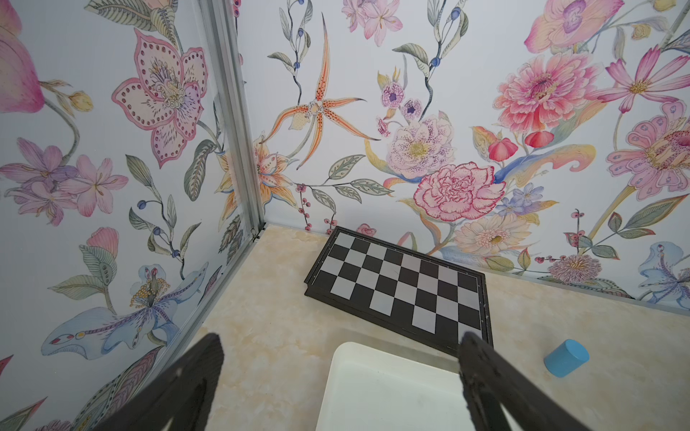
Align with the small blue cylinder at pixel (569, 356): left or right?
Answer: right
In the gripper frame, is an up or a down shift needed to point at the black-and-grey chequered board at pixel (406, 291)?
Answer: down
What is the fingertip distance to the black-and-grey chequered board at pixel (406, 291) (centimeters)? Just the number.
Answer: 36.6
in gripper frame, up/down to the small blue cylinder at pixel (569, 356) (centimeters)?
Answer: down by 25.0
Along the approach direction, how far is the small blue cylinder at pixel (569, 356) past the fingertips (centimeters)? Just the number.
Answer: 16.2
